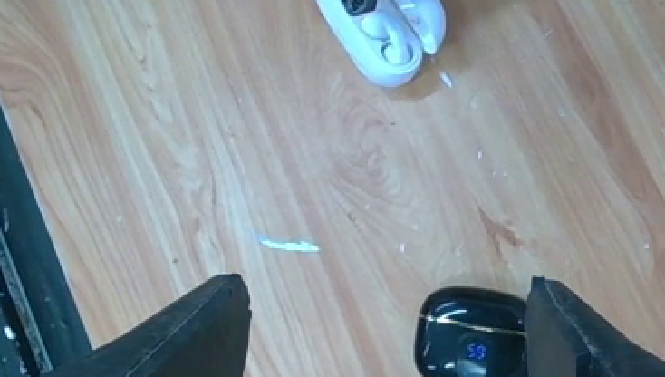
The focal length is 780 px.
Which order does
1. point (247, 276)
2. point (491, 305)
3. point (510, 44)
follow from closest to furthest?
point (491, 305), point (510, 44), point (247, 276)

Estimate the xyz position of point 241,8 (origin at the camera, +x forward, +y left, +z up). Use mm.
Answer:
(387, 43, 88)

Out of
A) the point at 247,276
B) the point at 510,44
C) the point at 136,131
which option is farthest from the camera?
the point at 136,131

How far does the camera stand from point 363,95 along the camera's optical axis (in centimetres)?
36.5

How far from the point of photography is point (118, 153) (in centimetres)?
39.8

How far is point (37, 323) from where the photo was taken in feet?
1.328

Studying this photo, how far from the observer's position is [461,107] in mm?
351

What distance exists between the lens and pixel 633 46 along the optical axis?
13.07 inches

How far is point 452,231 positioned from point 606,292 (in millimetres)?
72

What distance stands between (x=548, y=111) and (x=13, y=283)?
0.918 feet

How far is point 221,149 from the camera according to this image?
38.3 centimetres

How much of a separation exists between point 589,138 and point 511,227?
0.170ft

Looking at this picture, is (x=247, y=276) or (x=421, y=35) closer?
(x=421, y=35)

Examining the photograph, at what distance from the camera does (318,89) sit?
1.220 ft

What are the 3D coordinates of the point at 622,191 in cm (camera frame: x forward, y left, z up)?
(32.7, -12.6, -0.1)

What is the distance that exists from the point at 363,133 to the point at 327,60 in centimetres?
4.0

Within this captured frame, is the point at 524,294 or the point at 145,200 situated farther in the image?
the point at 145,200

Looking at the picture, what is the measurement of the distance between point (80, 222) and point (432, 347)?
190 millimetres

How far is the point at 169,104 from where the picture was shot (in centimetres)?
39.3

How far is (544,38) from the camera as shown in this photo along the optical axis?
344 mm

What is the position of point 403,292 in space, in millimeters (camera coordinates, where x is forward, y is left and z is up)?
(350, -33, -47)
